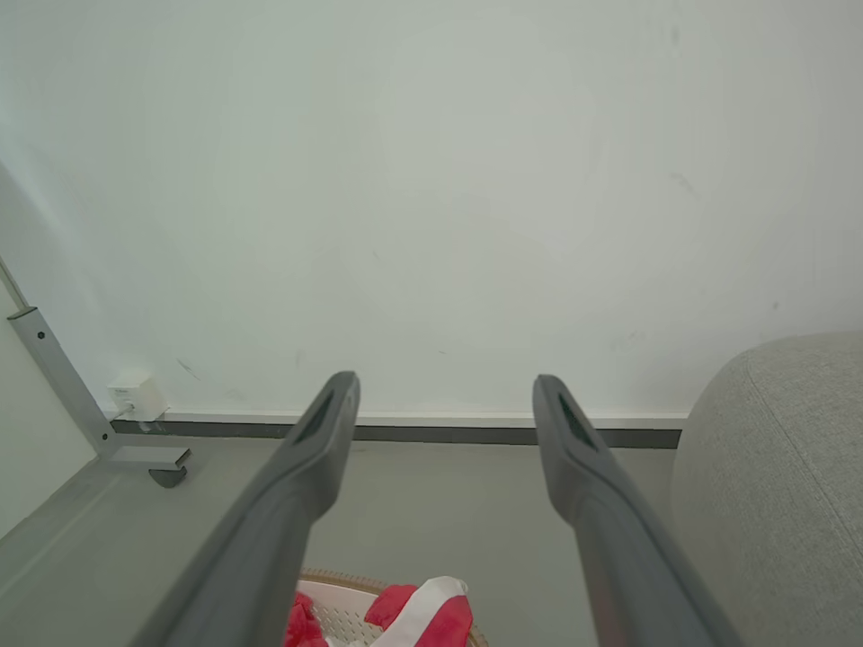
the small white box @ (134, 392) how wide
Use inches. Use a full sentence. The true width of the small white box @ (134, 392) is 3.9 inches.
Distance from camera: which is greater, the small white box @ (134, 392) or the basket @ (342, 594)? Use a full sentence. Measured from the camera, the farther of the small white box @ (134, 392) and the basket @ (342, 594) is the small white box.
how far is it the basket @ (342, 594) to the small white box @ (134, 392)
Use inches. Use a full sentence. The basket @ (342, 594) and the small white box @ (134, 392) are 28.2 inches apart.
